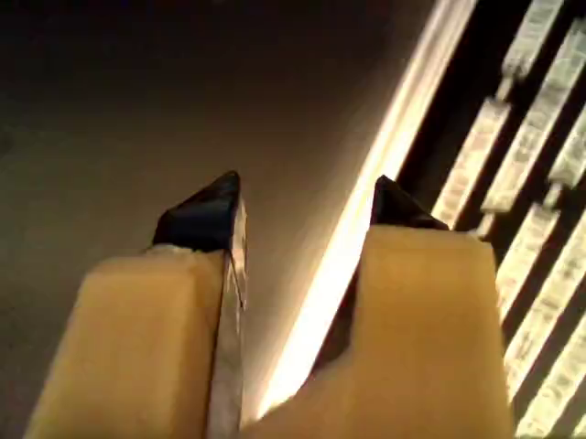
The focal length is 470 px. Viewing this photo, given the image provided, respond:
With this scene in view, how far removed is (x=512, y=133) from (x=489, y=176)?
0.163 feet

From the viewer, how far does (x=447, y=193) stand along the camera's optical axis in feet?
1.675

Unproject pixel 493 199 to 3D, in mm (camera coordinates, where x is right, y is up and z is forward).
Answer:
(201, 41, 487)

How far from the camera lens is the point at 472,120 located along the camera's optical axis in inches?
19.60

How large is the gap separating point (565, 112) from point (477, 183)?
10.7cm

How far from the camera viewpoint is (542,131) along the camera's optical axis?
46.5 centimetres

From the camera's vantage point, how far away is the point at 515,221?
18.83 inches

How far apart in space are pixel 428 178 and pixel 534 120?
121mm

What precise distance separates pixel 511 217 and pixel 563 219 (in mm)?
49

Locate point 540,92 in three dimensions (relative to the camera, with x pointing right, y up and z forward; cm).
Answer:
(24.2, 14.8, 46.5)

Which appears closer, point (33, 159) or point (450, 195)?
point (33, 159)

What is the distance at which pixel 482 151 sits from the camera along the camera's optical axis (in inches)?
19.34

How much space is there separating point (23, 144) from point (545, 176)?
45.1cm

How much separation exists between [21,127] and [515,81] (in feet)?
1.473

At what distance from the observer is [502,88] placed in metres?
0.482

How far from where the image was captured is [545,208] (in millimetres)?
465

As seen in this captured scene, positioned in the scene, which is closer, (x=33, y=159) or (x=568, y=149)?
(x=33, y=159)

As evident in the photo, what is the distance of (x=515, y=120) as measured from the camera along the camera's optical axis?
47.5 centimetres

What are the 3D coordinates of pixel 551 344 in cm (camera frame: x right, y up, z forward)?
(25.3, -10.7, 46.5)

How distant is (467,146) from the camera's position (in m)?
0.498
